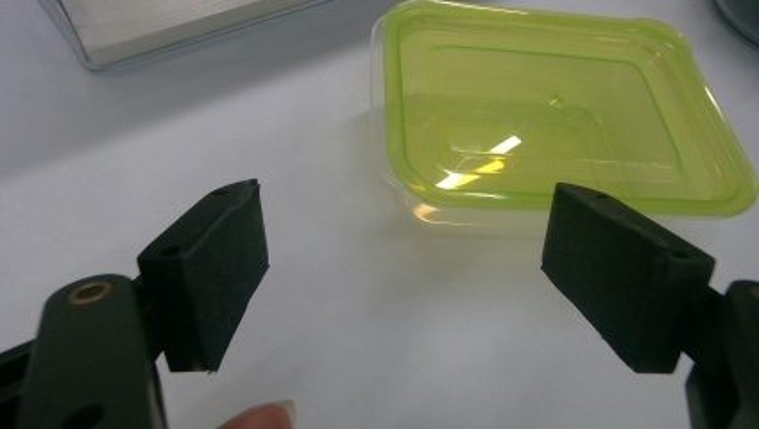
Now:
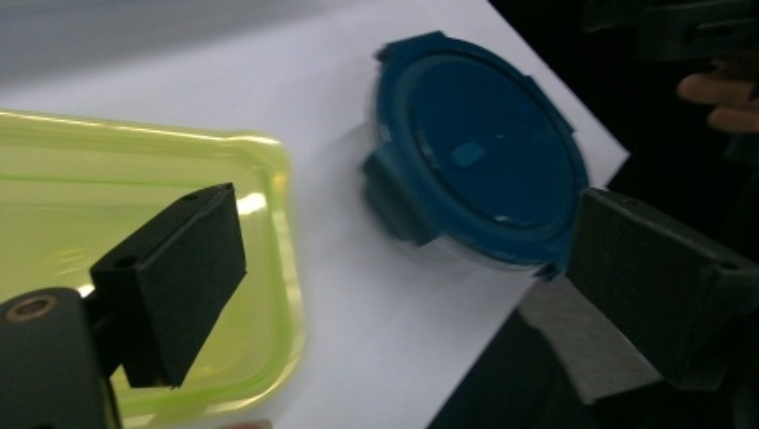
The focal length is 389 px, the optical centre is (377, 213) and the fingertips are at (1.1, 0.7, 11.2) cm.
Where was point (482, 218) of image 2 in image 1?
out of view
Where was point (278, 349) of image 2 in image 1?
[737, 178]
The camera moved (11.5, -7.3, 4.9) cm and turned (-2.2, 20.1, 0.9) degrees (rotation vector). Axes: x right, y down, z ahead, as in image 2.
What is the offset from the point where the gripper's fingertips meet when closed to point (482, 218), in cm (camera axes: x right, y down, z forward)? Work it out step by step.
In image 1: out of view, so can't triangulate
Depth by eye: about 18.6 cm
Right of the camera = (x - centre x) * depth / focal length = (482 - 377) * 18.6 / 389 = 5.0 cm
Down from the camera = (y - centre y) * depth / focal length = (218 - 213) * 18.6 / 389 = 0.2 cm
Offset = (right, down, depth) - fingertips = (5.0, 0.2, 18.6) - (1.1, 0.7, 11.2) = (3.9, -0.5, 7.4) cm
Is that point where the fingertips would close? no
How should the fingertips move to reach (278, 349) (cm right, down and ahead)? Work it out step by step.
In image 1: (737, 178)
Lens distortion: small
With the camera's turn undone = (737, 178) rotated by (2.2, -20.1, -0.9) degrees = (540, 168)
Parallax in x = 540 - 278 = 262 px
Pixels from centre = 540 - 377 = 163 px
Depth = (focal length * move right - pixels from centre * move ahead) / parallax = (389 * 11.5 - 163 * 4.9) / 262 = (4473.5 - 798.7) / 262 = 3674.8 / 262 = 14.0 cm
Right of the camera = (x - centre x) * depth / focal length = (278 - 377) * 14.0 / 389 = -3.6 cm
Down from the camera = (y - centre y) * depth / focal length = (349 - 213) * 14.0 / 389 = 4.9 cm
Offset = (right, down, depth) - fingertips = (-3.6, 4.9, 14.0) - (1.1, 0.7, 11.2) = (-4.7, 4.2, 2.8) cm
Is that point where the fingertips would close? no
